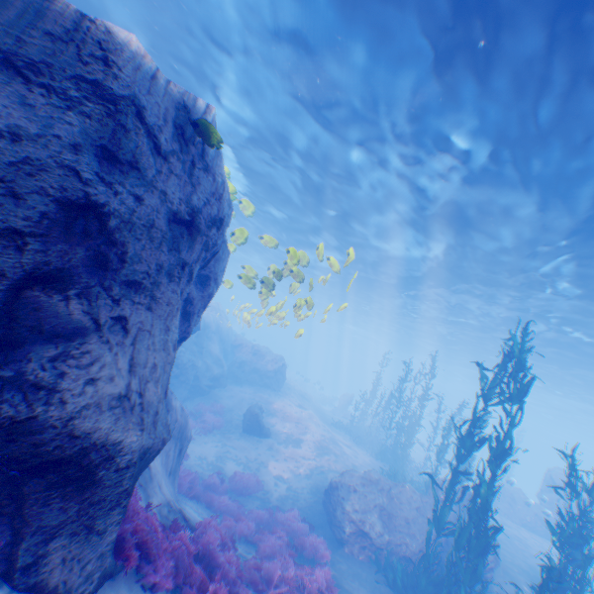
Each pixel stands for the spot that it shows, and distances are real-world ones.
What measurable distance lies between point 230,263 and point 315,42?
41171 mm

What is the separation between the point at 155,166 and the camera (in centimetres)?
445

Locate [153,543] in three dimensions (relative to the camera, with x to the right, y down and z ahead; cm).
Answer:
(-218, 377, 489)

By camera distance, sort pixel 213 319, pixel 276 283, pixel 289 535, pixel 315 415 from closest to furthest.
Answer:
pixel 289 535, pixel 315 415, pixel 213 319, pixel 276 283

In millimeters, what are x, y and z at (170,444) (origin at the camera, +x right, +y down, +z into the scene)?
(-3459, 4043, 8779)

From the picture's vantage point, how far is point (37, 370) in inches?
141

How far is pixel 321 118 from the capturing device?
1263 centimetres

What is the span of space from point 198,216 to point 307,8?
7.90 m

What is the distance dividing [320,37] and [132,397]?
1099 cm

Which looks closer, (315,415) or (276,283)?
(315,415)

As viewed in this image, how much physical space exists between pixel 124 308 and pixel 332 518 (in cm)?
1201

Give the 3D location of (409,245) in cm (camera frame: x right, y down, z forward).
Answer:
(680, -313, 1896)

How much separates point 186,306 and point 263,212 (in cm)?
1839

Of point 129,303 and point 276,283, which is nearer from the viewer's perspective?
point 129,303

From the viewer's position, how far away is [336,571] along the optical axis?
377 inches

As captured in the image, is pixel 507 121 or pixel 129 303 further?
pixel 507 121

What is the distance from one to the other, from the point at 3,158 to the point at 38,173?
0.95 feet

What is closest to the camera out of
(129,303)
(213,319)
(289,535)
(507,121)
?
(129,303)

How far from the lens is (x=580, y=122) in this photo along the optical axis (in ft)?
27.8

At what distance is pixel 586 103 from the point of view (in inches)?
315

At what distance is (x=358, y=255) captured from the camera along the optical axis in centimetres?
2395

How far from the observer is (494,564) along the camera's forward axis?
1172 centimetres

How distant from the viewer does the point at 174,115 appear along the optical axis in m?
4.73
